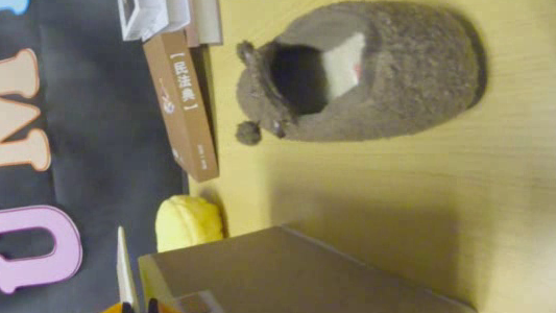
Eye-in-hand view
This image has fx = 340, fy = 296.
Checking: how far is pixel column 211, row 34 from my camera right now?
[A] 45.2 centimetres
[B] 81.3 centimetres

A

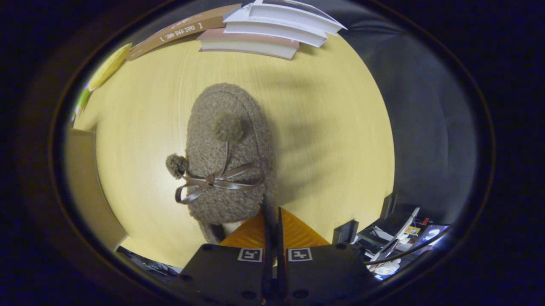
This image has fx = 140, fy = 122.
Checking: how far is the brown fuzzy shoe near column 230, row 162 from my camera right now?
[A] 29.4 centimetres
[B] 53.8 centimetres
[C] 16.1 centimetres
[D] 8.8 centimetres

D

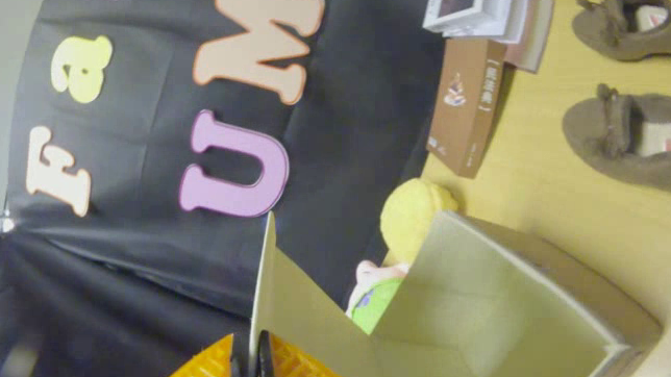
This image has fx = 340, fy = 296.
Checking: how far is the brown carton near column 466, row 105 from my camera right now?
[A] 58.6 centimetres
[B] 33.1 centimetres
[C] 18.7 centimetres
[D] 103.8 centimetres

A

